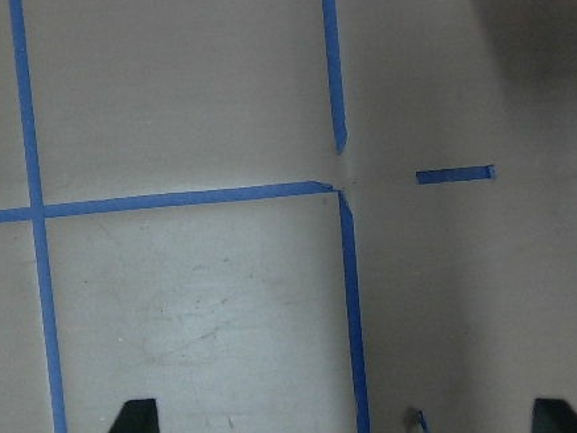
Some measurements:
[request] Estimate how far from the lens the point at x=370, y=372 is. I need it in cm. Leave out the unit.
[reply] 48.6
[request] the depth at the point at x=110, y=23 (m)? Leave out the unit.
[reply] 0.466
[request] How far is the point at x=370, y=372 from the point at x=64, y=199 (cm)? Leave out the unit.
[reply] 27.6
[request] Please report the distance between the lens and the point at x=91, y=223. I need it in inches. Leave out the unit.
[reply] 19.0
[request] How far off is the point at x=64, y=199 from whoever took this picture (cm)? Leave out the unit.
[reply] 48.2
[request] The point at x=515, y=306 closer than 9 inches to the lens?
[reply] no
